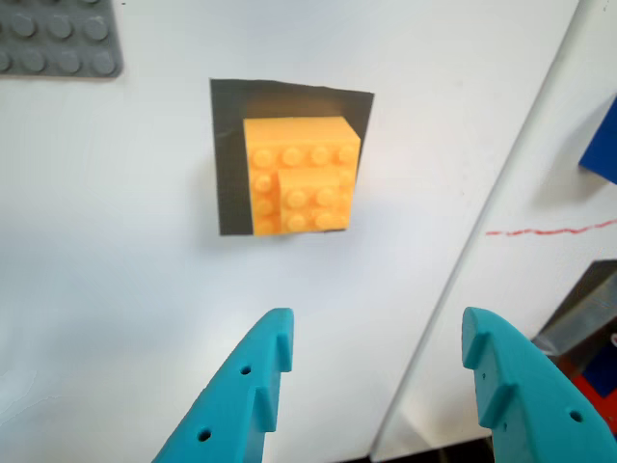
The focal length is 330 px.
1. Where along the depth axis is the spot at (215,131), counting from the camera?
Its depth is about 0.105 m.
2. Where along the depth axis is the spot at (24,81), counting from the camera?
Its depth is about 0.087 m.
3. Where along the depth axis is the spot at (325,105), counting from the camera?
Its depth is about 0.107 m.
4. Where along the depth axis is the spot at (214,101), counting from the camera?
Its depth is about 0.100 m.
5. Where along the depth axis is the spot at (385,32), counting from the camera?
Its depth is about 0.098 m.
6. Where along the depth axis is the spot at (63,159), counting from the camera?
Its depth is about 0.101 m.
